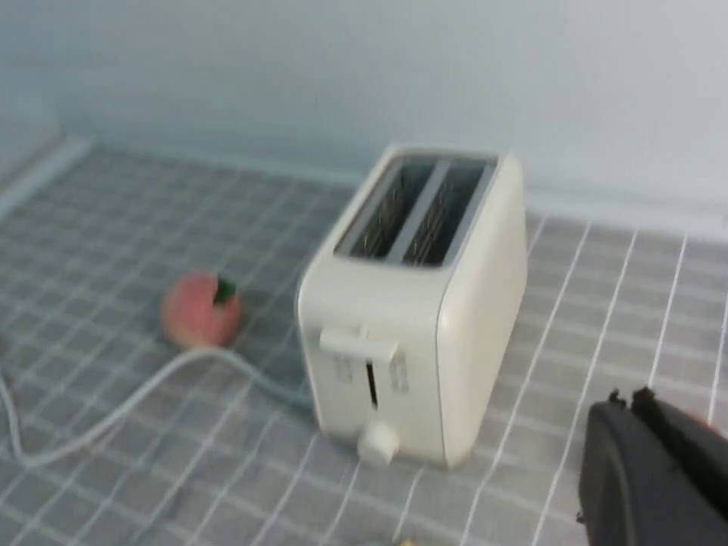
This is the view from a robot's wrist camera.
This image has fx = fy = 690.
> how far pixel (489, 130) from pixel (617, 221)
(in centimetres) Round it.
Approximately 17 centimeters.
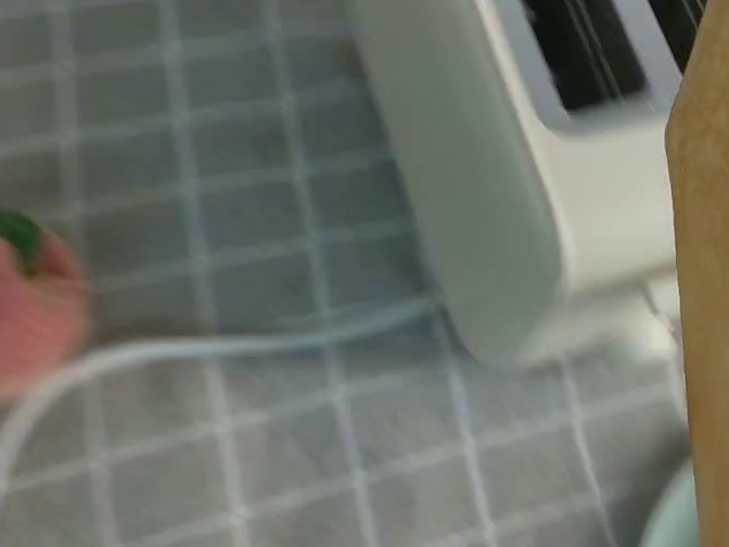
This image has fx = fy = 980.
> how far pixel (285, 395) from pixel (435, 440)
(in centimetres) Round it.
Approximately 7 centimeters.
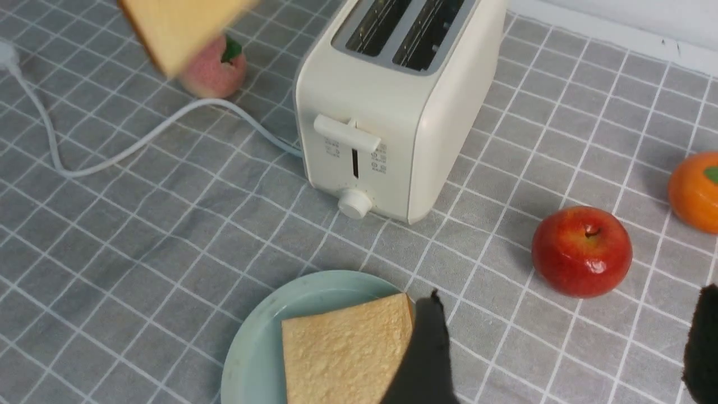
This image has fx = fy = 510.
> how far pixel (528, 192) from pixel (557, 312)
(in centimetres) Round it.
Approximately 13 centimeters.
